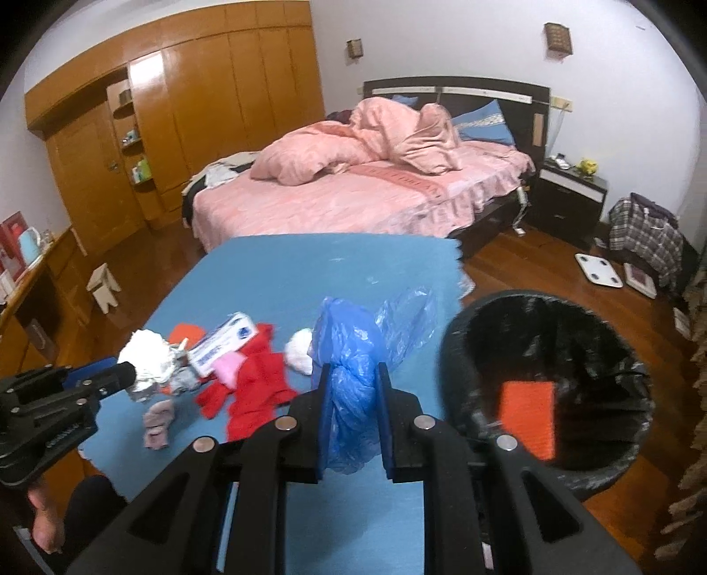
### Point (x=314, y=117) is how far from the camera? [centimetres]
303.3 cm.

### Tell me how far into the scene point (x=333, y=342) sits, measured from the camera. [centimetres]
12.4 cm.

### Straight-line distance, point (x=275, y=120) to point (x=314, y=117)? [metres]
0.580 m.

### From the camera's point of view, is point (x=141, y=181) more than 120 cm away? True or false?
True.

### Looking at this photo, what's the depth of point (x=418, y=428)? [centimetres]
7.4 cm.

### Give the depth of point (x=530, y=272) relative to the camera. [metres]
1.225 m.

